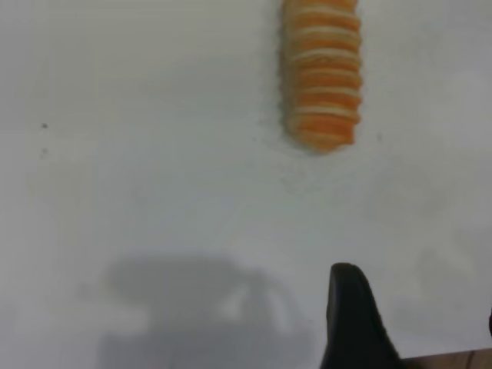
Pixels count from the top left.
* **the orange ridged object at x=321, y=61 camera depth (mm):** 364
